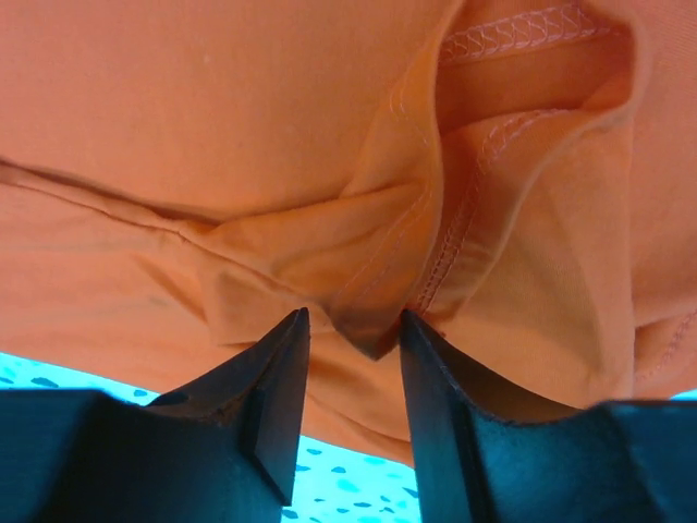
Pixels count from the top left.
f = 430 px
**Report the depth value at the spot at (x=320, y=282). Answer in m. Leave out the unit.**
0.144

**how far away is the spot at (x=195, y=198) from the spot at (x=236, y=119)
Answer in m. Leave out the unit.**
0.037

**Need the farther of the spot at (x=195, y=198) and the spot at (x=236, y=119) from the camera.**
spot at (x=195, y=198)

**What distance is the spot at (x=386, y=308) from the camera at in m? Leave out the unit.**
0.139

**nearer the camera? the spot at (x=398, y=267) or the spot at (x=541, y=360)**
spot at (x=398, y=267)

